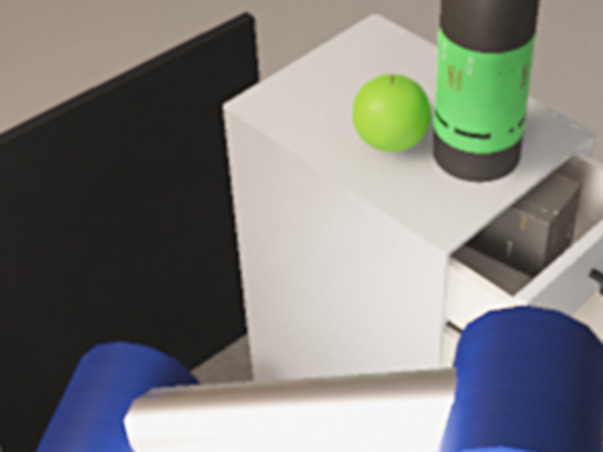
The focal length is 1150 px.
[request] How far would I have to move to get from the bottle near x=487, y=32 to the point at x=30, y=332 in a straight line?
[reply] 0.94m
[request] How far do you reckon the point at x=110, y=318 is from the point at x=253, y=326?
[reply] 0.40m
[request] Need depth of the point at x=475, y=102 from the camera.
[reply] 1.04m
